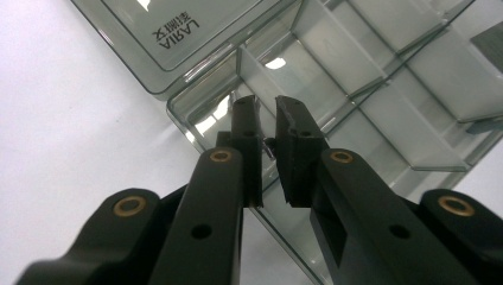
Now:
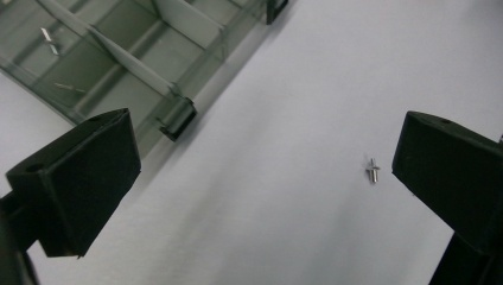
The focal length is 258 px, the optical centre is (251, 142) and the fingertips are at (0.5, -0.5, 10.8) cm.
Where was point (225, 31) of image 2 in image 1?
[465, 169]
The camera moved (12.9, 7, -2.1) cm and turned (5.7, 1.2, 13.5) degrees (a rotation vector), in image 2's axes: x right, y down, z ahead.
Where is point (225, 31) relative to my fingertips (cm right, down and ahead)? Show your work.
Same point in image 1: (465, 169)
Lens distortion: small
Without the rotation = (465, 169) rotated by (-5.7, -1.2, -13.5) degrees = (461, 144)
Parallax in x = 461 - 225 = 236 px
Pixels from centre = 461 - 251 = 210 px
Depth = (focal length × move right - pixels from centre × move ahead) / parallax = (258 × 12.9 - 210 × (-2.1)) / 236 = (3328.2 - (-441)) / 236 = 3769.2 / 236 = 16.0 cm
Right of the camera = (x - centre x) × depth / focal length = (225 - 251) × 16.0 / 258 = -1.6 cm
Down from the camera = (y - centre y) × depth / focal length = (31 - 142) × 16.0 / 258 = -6.9 cm
Offset = (right, down, depth) - fingertips = (-1.6, -6.9, 16.0) - (0.5, -0.5, 10.8) = (-2.1, -6.4, 5.2) cm
If I closed now, would that point be between the fingertips? no
